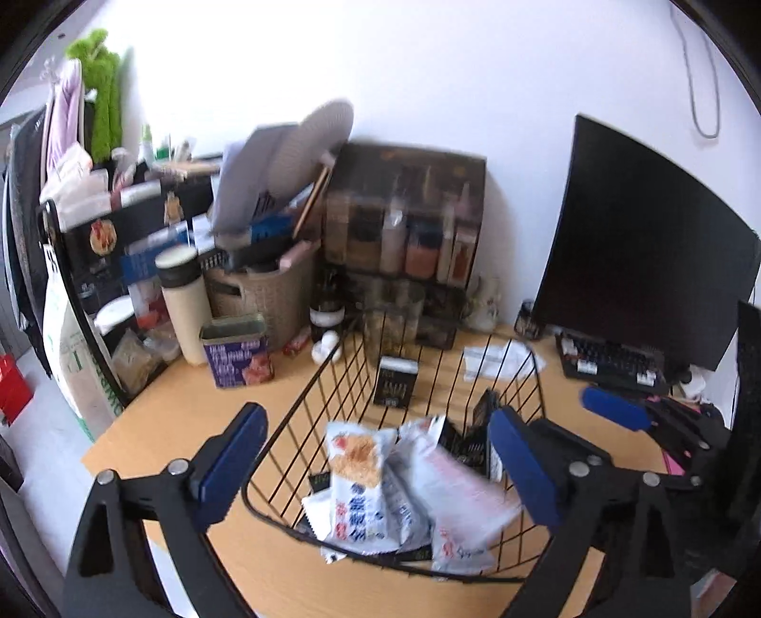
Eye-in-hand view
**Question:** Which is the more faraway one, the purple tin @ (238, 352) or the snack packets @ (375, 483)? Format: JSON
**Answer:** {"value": "purple tin"}

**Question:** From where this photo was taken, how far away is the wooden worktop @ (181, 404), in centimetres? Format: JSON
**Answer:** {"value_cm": 34.4}

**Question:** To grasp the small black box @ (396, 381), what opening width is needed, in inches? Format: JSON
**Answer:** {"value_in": 1.9}

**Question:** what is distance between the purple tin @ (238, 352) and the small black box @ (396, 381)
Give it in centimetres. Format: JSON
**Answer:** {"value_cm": 20.9}

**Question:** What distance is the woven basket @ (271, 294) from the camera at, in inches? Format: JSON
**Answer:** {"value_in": 15.7}

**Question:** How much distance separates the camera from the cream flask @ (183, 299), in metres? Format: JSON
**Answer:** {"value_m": 0.344}

